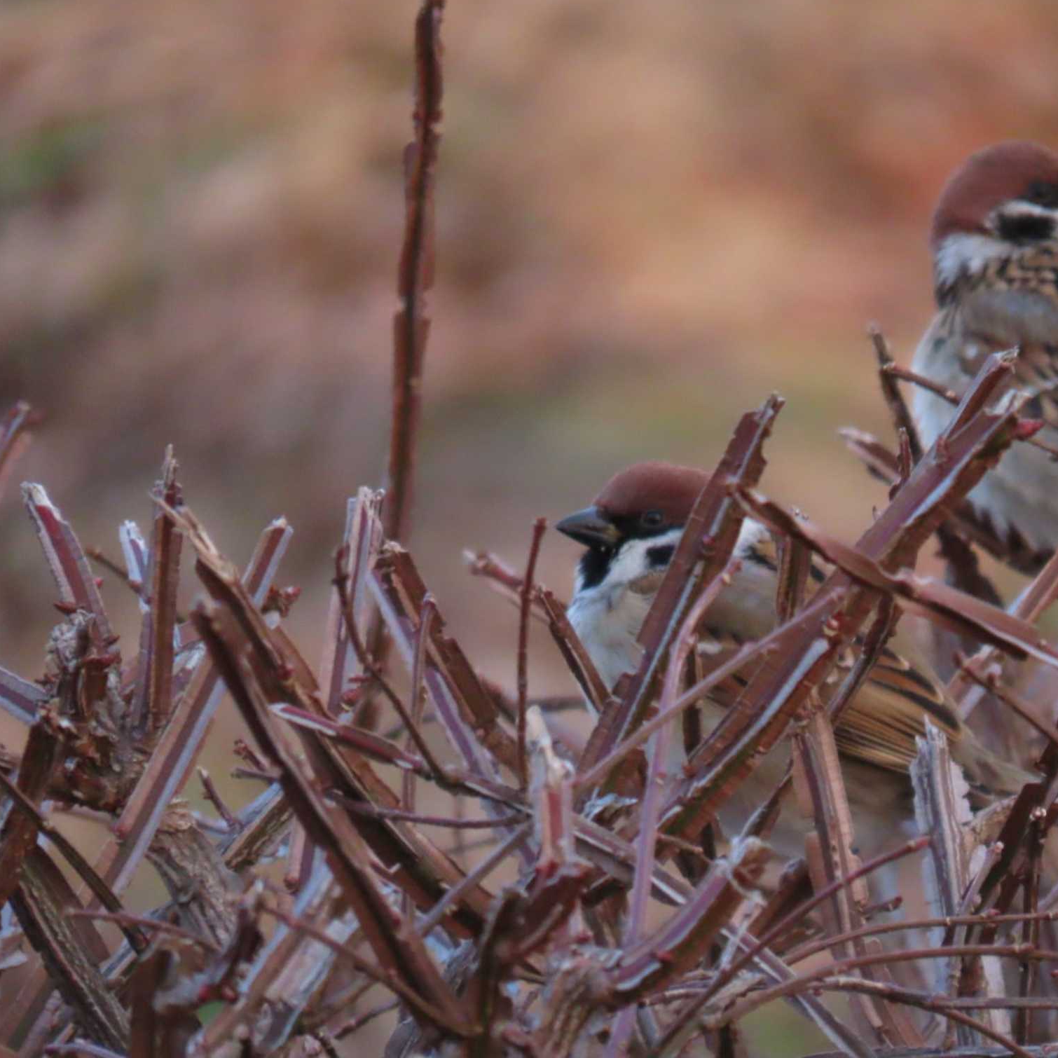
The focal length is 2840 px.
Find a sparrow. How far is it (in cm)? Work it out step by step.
Position in the image: (736, 621)
Edges: (576, 513), (1002, 789)
Apparent size = sqrt((1002 - 576)^2 + (789 - 513)^2) = 508 px
Actual size ≈ 9.0 cm
Distance = focal length * actual size / apparent size = 2840 * 9.0 / 508 = 50.3 cm
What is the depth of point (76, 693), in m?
0.345
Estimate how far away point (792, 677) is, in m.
0.341
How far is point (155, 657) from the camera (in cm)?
35.2
